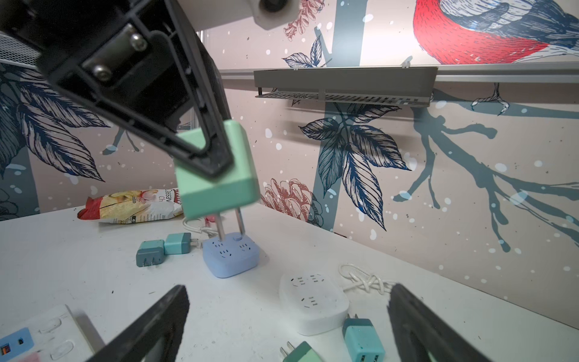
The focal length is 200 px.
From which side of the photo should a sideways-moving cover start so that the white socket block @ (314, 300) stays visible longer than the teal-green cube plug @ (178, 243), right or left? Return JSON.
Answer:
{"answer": "left"}
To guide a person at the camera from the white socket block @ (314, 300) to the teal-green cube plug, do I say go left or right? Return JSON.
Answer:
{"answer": "left"}
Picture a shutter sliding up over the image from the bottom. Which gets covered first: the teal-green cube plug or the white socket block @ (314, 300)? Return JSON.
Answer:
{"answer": "the white socket block"}
